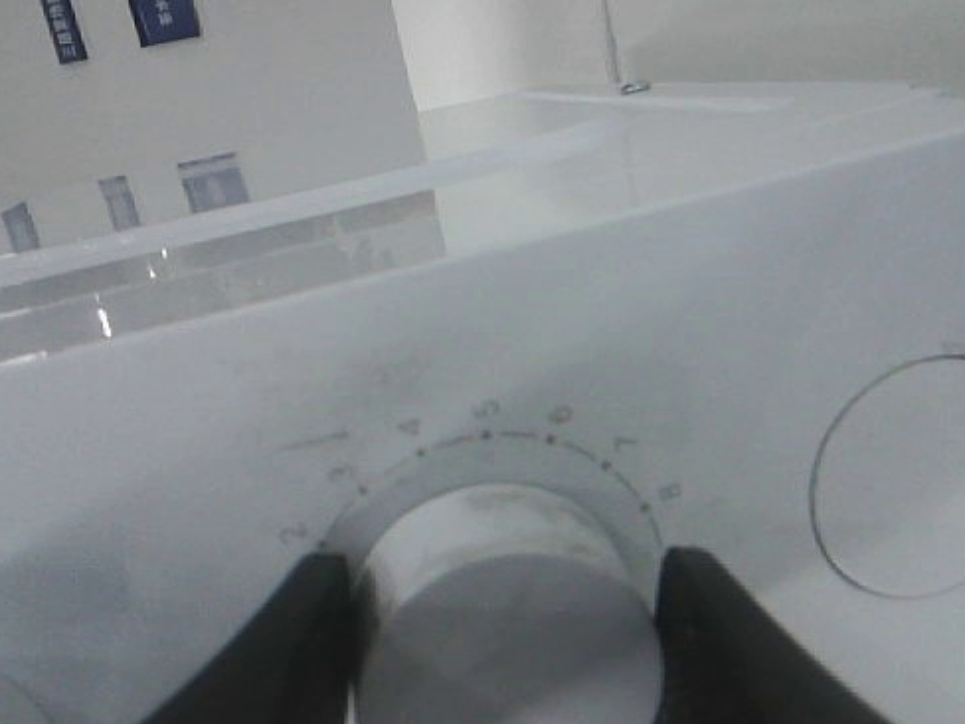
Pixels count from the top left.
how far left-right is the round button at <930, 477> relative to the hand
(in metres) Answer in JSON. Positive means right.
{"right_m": 0.061}
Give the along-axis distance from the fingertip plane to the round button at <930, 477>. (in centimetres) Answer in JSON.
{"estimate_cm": 2.1}
